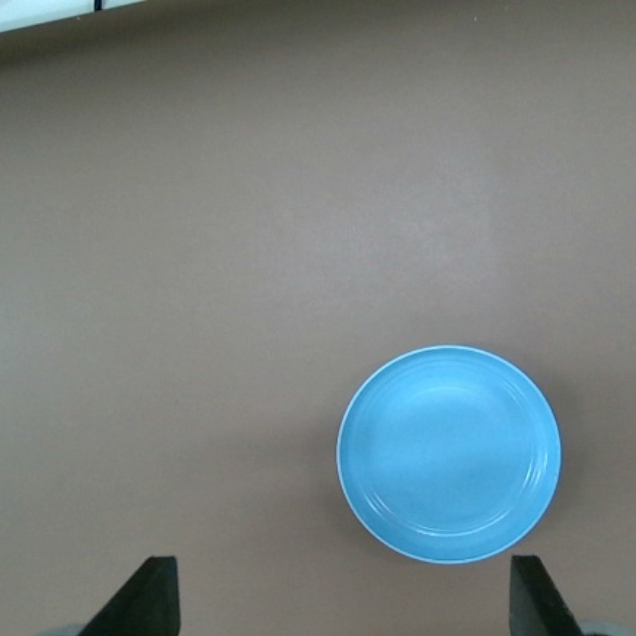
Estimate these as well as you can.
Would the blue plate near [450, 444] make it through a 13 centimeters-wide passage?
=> Nope
